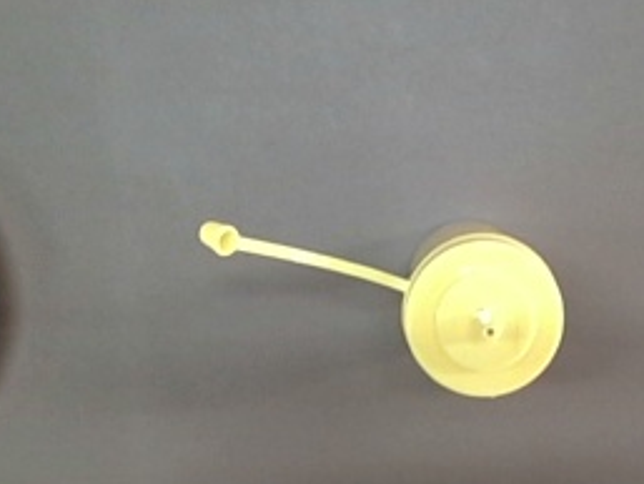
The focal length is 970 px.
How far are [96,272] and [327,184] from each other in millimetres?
136

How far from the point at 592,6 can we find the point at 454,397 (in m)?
0.223

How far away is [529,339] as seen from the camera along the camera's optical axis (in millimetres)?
362

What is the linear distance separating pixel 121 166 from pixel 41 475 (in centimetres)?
18.2

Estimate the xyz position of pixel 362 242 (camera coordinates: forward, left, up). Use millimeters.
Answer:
(535, -23, -1)

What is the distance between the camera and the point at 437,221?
530mm

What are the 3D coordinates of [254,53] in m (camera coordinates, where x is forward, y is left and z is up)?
(0.536, 0.035, 0.099)

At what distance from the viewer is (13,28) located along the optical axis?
1.800ft

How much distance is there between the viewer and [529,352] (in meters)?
0.363

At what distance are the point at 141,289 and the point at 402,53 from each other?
7.52 inches

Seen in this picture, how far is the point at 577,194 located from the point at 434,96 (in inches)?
3.67

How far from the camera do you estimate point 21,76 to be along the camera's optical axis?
549mm

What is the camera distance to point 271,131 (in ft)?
1.760

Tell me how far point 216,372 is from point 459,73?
0.210 meters

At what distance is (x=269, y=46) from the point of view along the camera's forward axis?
1.755 feet

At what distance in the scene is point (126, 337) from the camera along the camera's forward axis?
1.804 ft

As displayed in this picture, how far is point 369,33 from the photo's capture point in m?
0.529

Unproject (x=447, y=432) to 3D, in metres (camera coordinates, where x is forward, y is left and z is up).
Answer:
(0.535, -0.071, -0.107)
